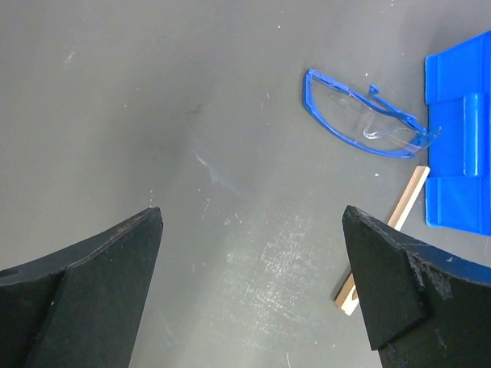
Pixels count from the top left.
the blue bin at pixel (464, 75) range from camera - 0.296 m
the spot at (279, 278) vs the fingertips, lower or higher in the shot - lower
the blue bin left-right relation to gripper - right
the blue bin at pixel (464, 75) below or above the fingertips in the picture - above
